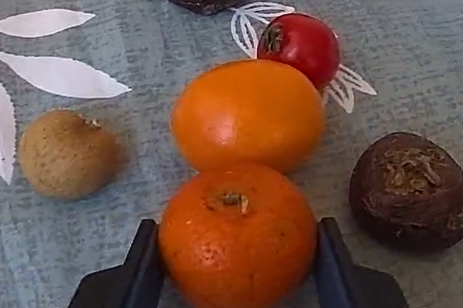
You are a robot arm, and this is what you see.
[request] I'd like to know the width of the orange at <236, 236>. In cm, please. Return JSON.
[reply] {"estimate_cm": 3.6}
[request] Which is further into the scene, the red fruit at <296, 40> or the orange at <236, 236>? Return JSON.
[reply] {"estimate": "red fruit"}
